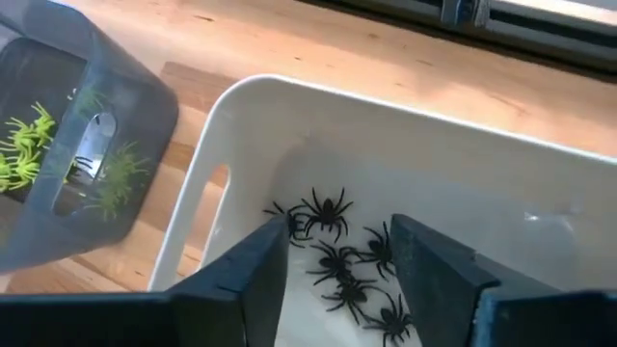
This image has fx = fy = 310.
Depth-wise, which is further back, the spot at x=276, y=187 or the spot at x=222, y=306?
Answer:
spot at x=276, y=187
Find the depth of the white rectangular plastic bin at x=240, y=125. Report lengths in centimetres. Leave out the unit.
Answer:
14.4
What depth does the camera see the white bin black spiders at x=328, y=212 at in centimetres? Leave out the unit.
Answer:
19.2
